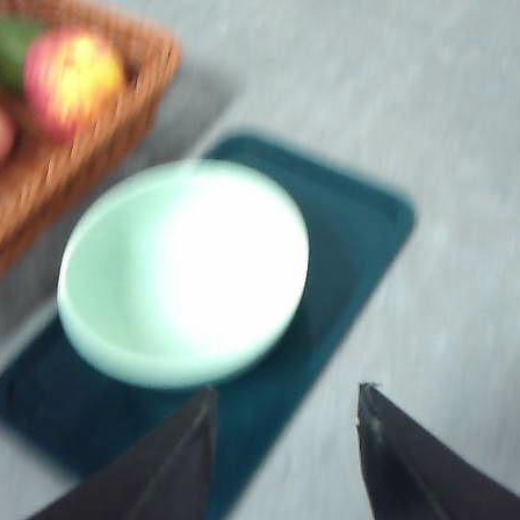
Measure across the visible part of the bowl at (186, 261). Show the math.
Physical span ≈ 12.7 cm
Opposite edges: (61, 261), (303, 286)
Span in pixels = √((303 - 61)² + (286 - 261)²) = 243 px
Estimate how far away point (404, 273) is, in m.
0.34
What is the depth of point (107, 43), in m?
0.40
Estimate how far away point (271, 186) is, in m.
0.38
